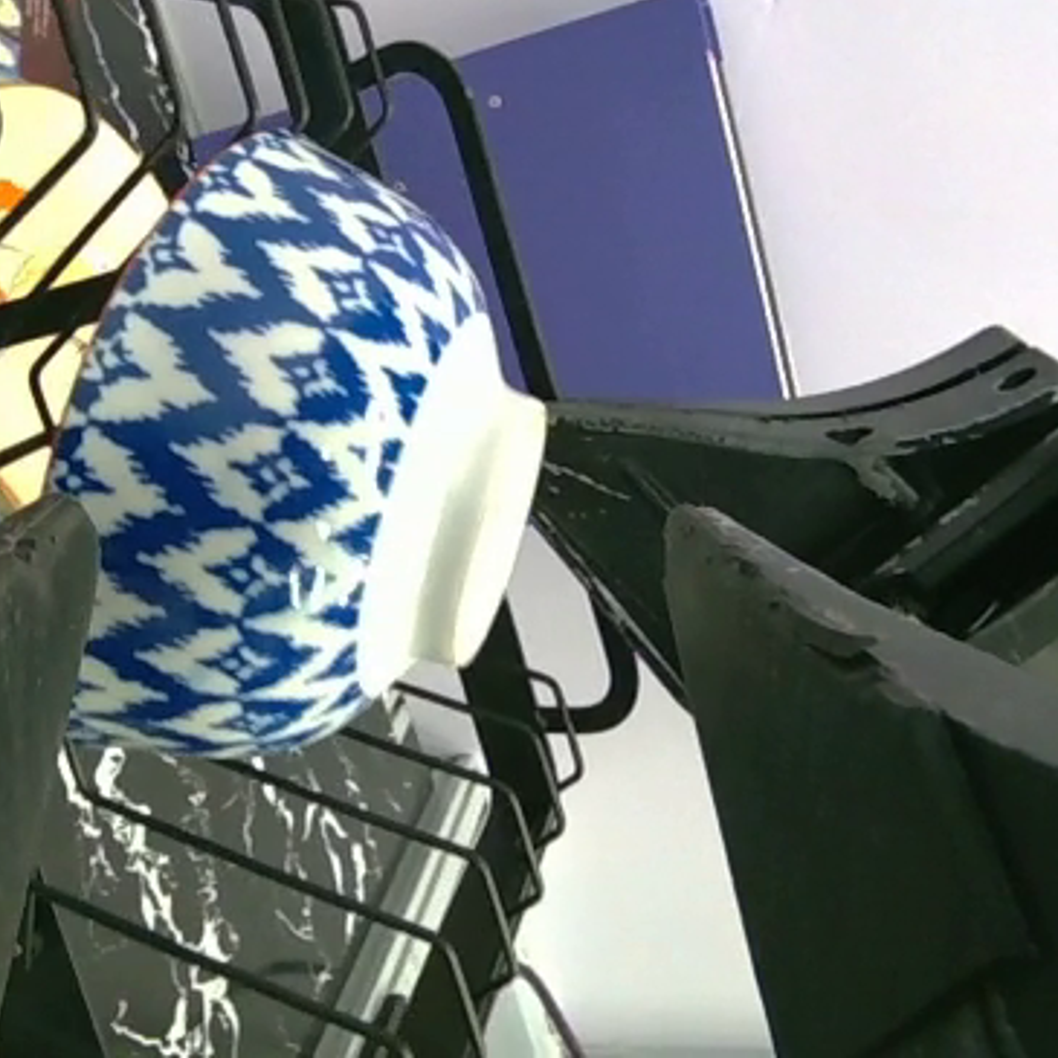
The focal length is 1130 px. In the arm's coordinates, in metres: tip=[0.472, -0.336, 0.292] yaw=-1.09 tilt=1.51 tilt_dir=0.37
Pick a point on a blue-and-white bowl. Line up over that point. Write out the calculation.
Blue-and-white bowl: pixel (300, 450)
Where the gripper would land: (277, 541)
Error right in the image: about -0.003 m
Error up in the image: about 0.012 m
Image right, in the arm's axes = (cos(yaw), sin(yaw)) = (cos(-1.09), sin(-1.09)) = (0.462, -0.887)
Image up, in the arm's axes = (-sin(yaw), cos(yaw)) = (0.887, 0.462)
Move = error right * image right + error up * image up = -0.003 * (0.462, -0.887) + 0.012 * (0.887, 0.462) = (0.009, 0.008) m
Target = tip + move = (0.472, -0.336) + (0.009, 0.008) = (0.481, -0.328) m
Distance to move = sqrt(0.009^2 + 0.008^2) = 0.012 m
Lined up to begin with (within 0.02 m)? 0.012 < 0.02, so yes
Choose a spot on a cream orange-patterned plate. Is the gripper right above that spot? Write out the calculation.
Cream orange-patterned plate: pixel (42, 123)
Where the gripper would land: (277, 541)
Error right in the image: about 0.131 m, after correcting for the viewing angle (in raw pixels, the point is left of the landing spot)
Error up in the image: about 0.297 m
Image right, in the arm's axes = (cos(yaw), sin(yaw)) = (cos(-1.09), sin(-1.09)) = (0.462, -0.887)
Image up, in the arm's axes = (-sin(yaw), cos(yaw)) = (0.887, 0.462)
Move = error right * image right + error up * image up = 0.131 * (0.462, -0.887) + 0.297 * (0.887, 0.462) = (0.324, 0.021) m
Target = tip + move = (0.472, -0.336) + (0.324, 0.021) = (0.796, -0.315) m
Distance to move = sqrt(0.324^2 + 0.021^2) = 0.325 m
Lined up (within 0.02 m)? 0.325 >= 0.02, so no
